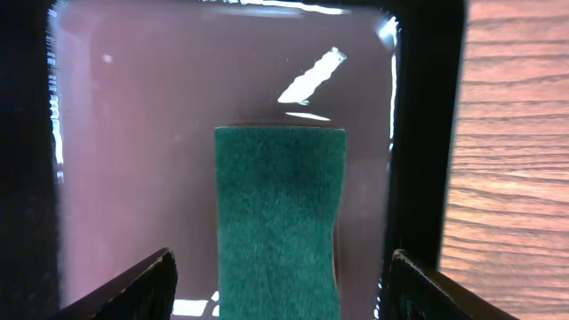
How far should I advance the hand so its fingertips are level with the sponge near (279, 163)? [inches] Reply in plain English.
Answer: The remaining forward travel before the fingers are even with the sponge is 1.4 in.
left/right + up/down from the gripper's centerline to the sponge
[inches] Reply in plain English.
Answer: The end effector points straight at the sponge after shifting 0.0 in left and 0.8 in up.
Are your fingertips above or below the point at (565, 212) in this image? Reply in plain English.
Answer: The fingertips appear below the point at (565, 212) in the image.
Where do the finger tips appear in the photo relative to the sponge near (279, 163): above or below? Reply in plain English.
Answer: In the photo, the finger tips are below the sponge near (279, 163).
